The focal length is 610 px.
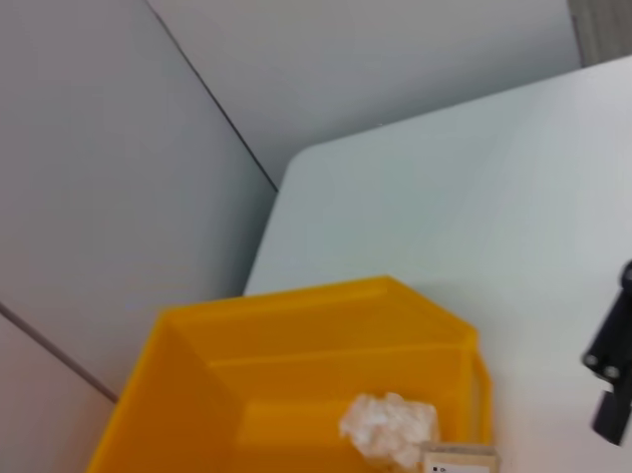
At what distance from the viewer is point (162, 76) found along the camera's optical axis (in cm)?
65.0

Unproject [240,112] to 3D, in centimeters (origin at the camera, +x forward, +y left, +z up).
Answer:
(74.7, 9.2, 15.2)

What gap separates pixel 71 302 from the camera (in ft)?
1.471

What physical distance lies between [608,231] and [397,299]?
199 millimetres

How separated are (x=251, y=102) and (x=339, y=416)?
16.59 inches

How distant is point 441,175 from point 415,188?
2.7cm

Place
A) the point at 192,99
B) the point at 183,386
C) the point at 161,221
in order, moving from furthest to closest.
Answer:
the point at 192,99 → the point at 161,221 → the point at 183,386

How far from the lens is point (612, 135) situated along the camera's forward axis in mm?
525

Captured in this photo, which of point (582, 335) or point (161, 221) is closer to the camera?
point (582, 335)

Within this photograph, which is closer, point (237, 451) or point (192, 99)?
point (237, 451)

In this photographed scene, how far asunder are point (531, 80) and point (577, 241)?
26.3 cm

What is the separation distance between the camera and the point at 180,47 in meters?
0.692

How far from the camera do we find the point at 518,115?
0.601m

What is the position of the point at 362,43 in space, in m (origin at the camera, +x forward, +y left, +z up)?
(0.661, -0.050, 0.208)

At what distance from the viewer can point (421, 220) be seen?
56.2 centimetres

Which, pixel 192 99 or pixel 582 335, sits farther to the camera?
pixel 192 99

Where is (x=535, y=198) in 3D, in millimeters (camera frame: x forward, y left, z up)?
(517, -183, 32)

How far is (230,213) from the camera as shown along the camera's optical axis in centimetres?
71.0

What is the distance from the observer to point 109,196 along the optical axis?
20.33 inches

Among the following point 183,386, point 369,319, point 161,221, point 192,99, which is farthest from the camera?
point 192,99

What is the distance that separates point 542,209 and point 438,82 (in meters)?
0.239

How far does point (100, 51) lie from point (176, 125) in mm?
113

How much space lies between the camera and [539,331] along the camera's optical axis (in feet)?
1.414
